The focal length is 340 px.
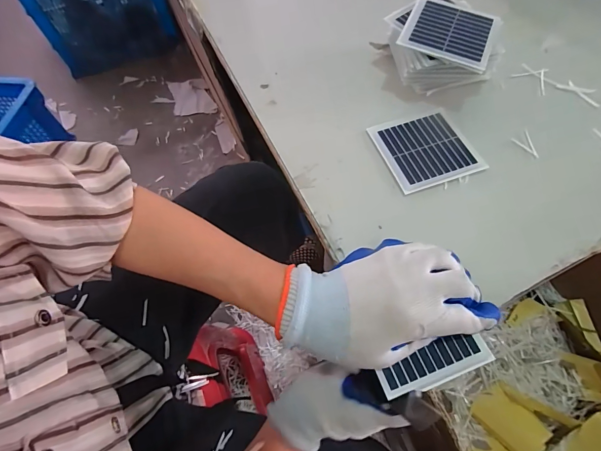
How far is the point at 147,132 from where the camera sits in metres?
1.437

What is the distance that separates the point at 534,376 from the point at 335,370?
0.623 meters

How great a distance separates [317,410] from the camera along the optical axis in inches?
11.64

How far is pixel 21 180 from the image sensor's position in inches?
8.93

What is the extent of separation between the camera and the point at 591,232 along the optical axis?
315mm

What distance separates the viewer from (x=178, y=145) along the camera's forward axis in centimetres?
140.7

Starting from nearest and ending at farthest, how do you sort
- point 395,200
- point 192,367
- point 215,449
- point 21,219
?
point 21,219 → point 395,200 → point 215,449 → point 192,367

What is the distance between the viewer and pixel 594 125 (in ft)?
1.216

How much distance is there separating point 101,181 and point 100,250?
2.17 inches

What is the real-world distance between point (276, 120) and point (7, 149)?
24.6cm

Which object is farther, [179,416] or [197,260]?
[179,416]

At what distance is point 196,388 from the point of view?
1.705 ft

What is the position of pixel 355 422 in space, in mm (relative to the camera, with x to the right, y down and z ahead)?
(47, 166, 293)

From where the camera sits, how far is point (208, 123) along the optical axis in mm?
1444

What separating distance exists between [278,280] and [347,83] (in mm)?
282

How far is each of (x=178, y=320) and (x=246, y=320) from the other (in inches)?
25.99

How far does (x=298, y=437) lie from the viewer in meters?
0.309

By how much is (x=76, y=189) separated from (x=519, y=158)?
41.5 cm

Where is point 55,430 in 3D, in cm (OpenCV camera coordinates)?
(-15.5, 13.0, 22.5)

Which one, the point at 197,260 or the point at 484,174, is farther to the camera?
the point at 484,174

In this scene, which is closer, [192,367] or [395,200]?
[395,200]

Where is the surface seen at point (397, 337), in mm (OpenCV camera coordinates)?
(66, 76, 233)

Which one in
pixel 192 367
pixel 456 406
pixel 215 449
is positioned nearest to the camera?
pixel 215 449
